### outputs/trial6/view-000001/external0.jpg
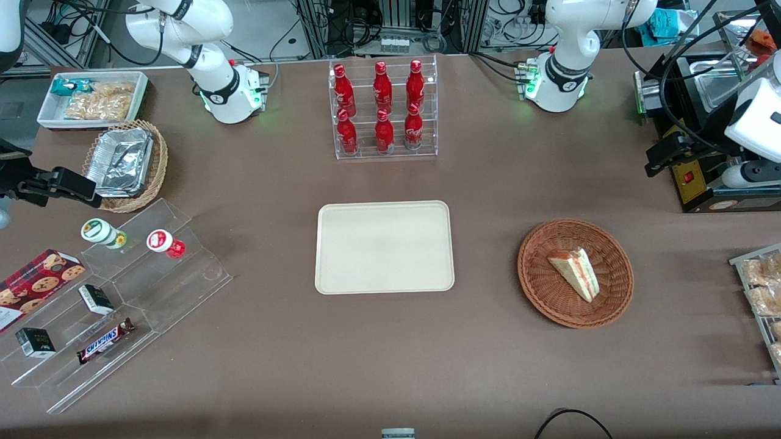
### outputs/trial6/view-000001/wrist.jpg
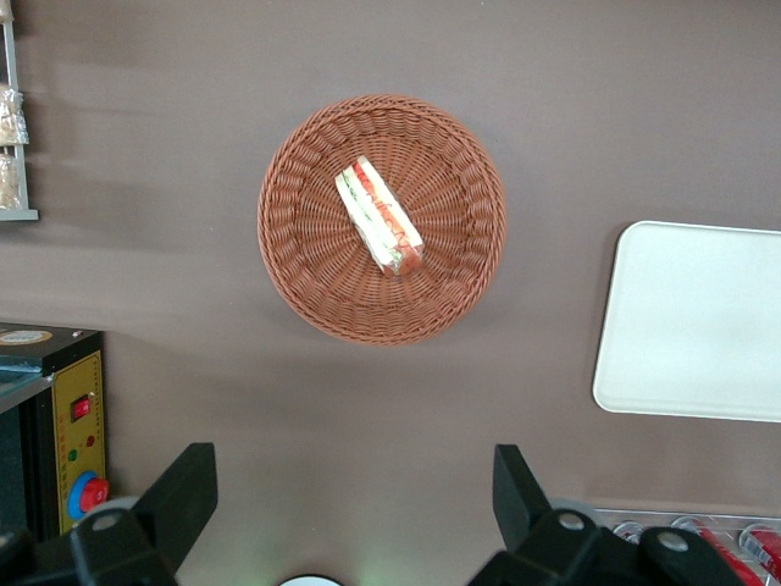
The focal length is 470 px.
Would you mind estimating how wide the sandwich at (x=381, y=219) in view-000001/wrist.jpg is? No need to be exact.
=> 6 cm.
